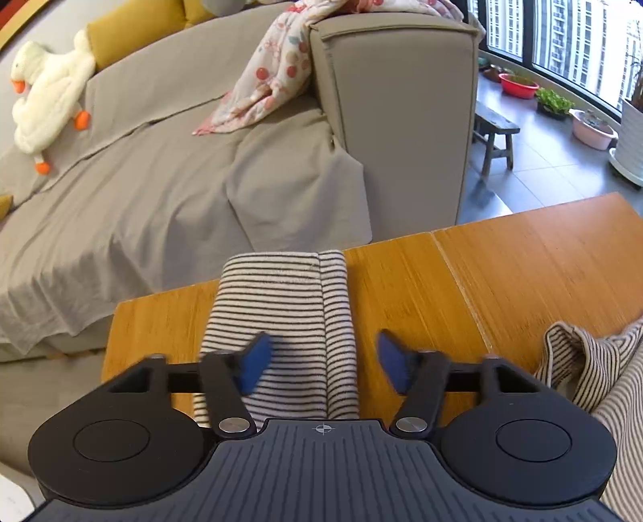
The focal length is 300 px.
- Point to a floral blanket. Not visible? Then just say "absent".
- <273, 80>
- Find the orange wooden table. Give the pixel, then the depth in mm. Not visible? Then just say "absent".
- <522, 261>, 185 mm
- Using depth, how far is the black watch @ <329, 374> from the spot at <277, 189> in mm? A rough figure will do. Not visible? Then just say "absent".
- absent
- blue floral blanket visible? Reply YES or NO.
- NO
